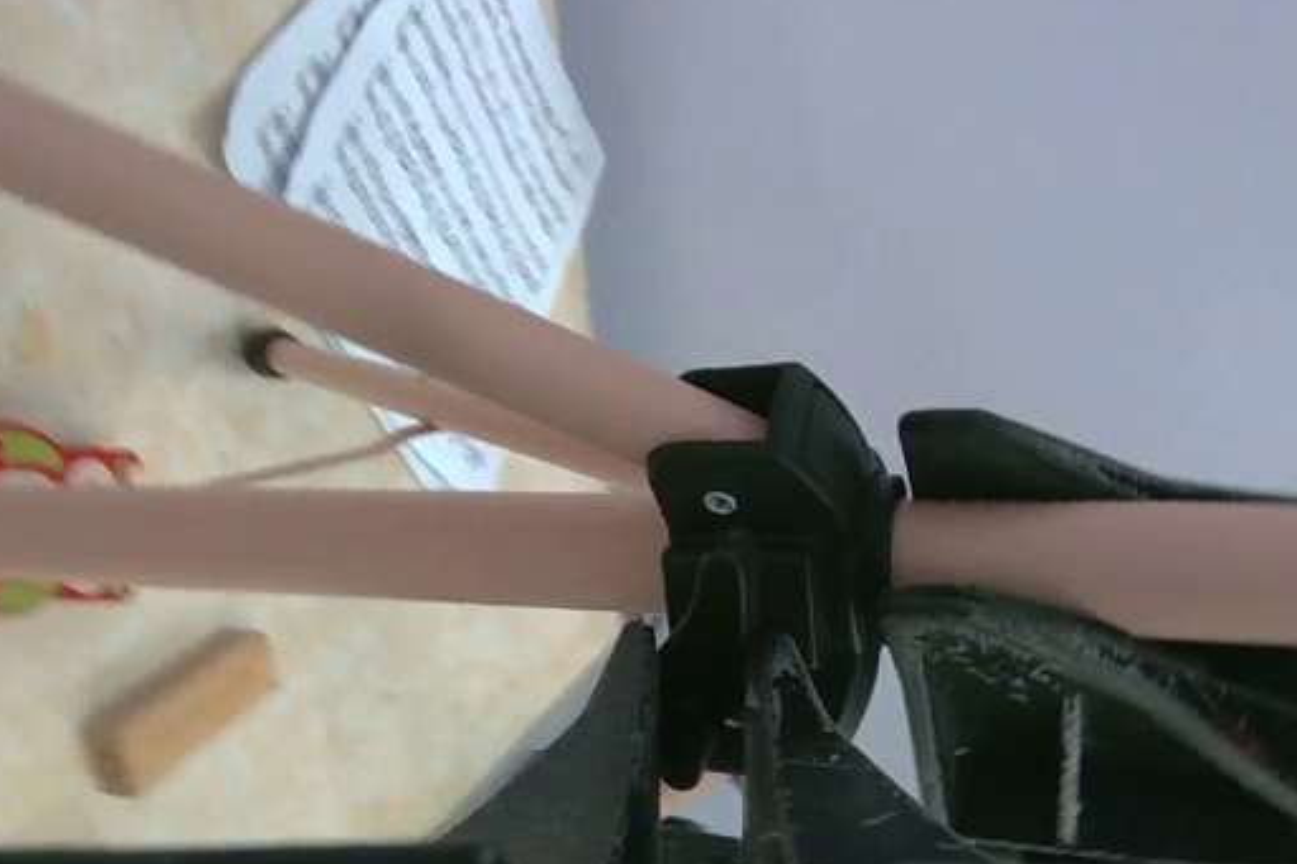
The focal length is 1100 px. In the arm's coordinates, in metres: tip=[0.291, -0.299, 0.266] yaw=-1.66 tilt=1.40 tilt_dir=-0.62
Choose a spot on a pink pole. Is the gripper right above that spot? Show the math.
Pink pole: pixel (553, 551)
Going straight down, the gripper lands at: (709, 654)
Error right in the image ≈ 0.014 m (measured in the arm's xy plane; from this camera angle, the point appears left of the landing spot)
Error up in the image ≈ 0.016 m
Image right, in the arm's axes = (cos(yaw), sin(yaw)) = (cos(-1.66), sin(-1.66)) = (-0.089, -0.996)
Image up, in the arm's axes = (-sin(yaw), cos(yaw)) = (0.996, -0.089)
Move = error right × image right + error up × image up = 0.014 × (-0.089, -0.996) + 0.016 × (0.996, -0.089) = (0.015, -0.015) m
Goal = tip + move = (0.291, -0.299) + (0.015, -0.015) = (0.306, -0.314) m
Distance to move = √(0.015² + (-0.015)²) = 0.021 m
Lined up (within 0.02 m)? 0.021 ≥ 0.02, so no
